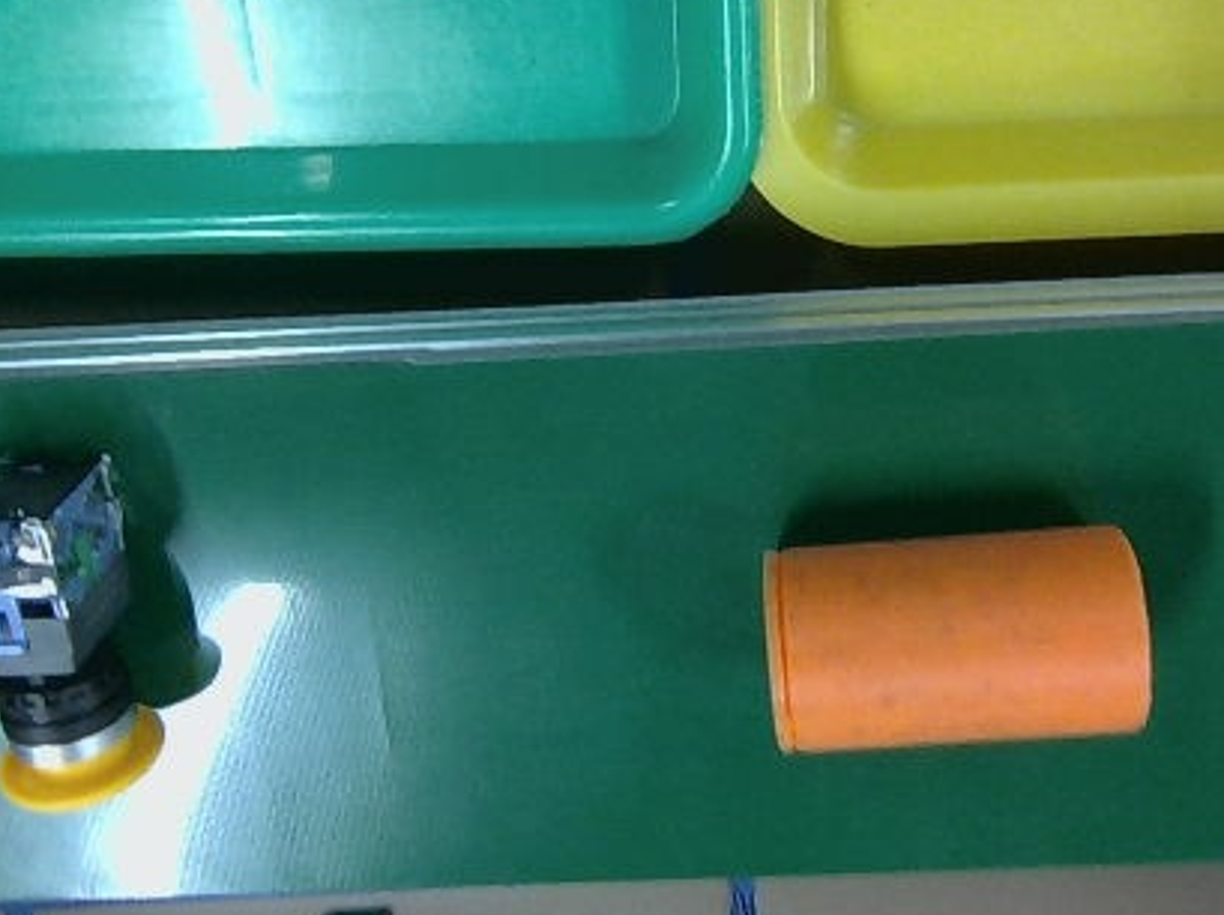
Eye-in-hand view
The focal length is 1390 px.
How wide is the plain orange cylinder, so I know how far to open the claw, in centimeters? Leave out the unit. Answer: 4.5
